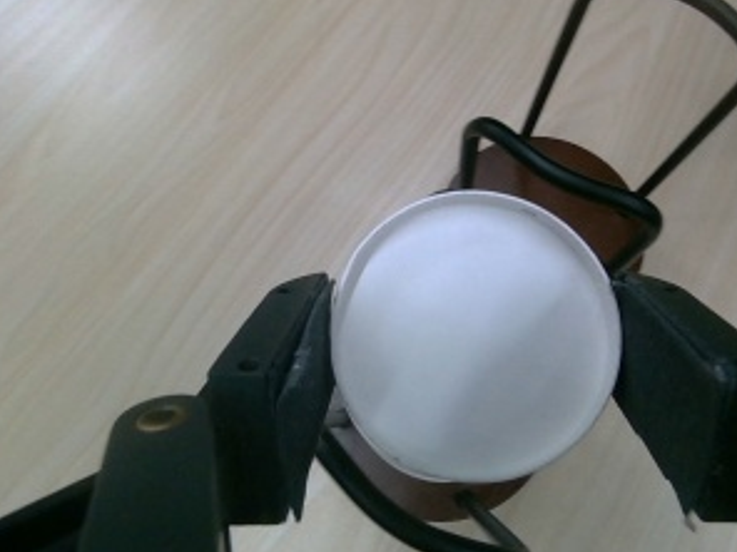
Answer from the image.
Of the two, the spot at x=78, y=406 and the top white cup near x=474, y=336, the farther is the spot at x=78, y=406.
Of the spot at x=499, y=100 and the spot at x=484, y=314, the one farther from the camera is the spot at x=499, y=100.
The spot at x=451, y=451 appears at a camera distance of 3.5 inches.
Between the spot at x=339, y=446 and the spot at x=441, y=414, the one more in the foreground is the spot at x=441, y=414.
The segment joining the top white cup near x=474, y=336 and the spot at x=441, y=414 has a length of 0.5 inches.
